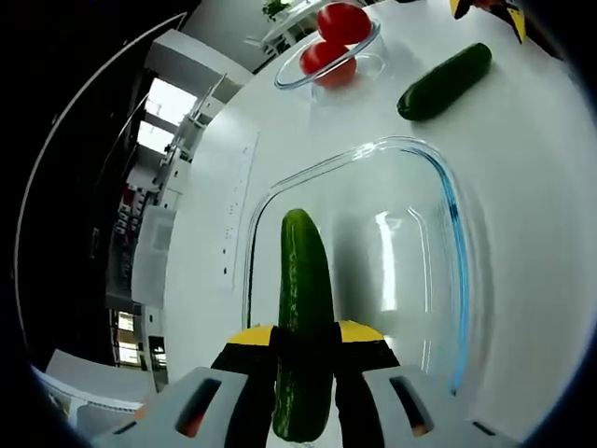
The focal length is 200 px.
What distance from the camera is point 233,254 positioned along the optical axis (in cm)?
28.1

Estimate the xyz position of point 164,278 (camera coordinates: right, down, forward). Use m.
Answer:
(-0.626, 0.234, 0.698)

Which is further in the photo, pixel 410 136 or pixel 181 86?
pixel 181 86

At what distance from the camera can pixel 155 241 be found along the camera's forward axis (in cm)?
69.7

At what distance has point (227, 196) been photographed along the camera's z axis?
35.7 centimetres

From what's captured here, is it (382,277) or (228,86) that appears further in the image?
(228,86)

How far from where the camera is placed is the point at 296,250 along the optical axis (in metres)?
0.105

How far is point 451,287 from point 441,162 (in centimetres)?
9.2

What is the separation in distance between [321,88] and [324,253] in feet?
0.874

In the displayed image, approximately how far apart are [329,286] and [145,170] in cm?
738.3

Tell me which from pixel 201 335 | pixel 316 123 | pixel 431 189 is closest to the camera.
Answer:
pixel 431 189

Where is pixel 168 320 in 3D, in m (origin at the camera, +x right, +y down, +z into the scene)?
(-0.497, 0.344, 0.532)

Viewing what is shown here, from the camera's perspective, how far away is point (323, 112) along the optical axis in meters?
0.231

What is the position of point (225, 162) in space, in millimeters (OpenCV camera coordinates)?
(-190, -152, 429)

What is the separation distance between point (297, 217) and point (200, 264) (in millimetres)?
352

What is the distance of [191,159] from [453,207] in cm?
251.9

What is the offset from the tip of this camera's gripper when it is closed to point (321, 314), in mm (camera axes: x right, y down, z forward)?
(11, -5, -29)

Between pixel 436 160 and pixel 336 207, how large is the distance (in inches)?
3.90

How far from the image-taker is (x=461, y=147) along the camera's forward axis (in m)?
0.110

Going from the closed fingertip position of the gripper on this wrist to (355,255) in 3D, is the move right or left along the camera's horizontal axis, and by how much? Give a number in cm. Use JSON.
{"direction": "right", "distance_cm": 4.3}

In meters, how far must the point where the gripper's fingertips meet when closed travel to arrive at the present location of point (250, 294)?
0.129

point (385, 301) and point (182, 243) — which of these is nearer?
point (385, 301)

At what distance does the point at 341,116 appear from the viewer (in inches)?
8.12

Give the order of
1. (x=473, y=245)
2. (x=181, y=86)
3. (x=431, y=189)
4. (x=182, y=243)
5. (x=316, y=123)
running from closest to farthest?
1. (x=473, y=245)
2. (x=431, y=189)
3. (x=316, y=123)
4. (x=182, y=243)
5. (x=181, y=86)

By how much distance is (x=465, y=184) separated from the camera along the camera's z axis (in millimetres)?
105

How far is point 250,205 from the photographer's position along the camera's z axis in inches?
11.19

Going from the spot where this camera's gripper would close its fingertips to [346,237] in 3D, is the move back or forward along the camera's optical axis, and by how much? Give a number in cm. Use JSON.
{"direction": "forward", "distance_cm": 3.9}
